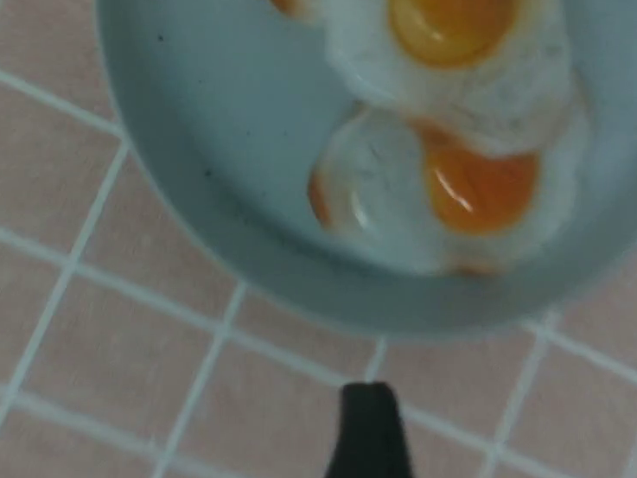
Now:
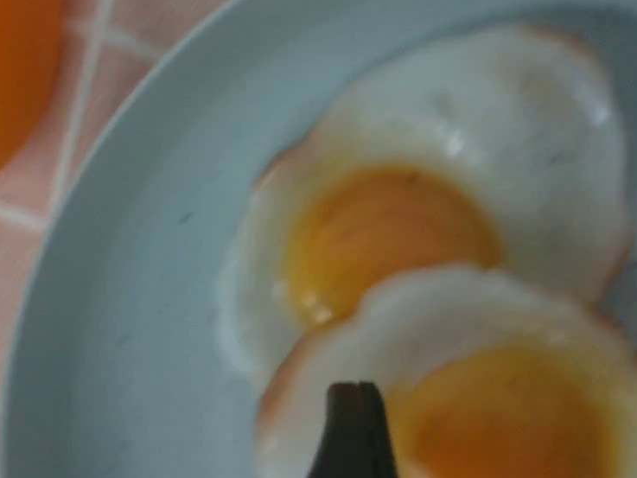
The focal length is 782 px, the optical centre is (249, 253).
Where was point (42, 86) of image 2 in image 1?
out of view
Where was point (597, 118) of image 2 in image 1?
out of view
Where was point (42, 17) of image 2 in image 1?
out of view
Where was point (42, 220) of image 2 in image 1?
out of view
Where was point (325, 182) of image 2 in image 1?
out of view
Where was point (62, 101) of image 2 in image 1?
out of view
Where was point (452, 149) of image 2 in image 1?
out of view
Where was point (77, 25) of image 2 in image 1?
out of view
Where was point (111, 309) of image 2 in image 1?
out of view
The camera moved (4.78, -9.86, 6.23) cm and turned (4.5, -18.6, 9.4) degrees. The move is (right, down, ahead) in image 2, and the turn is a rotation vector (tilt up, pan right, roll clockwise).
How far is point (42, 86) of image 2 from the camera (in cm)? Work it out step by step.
Match in image 1: out of view, so can't triangulate
Depth by eye ≈ 14.6 cm
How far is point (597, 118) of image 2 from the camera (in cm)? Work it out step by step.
Match in image 1: out of view, so can't triangulate
Depth by eye ≈ 14.2 cm
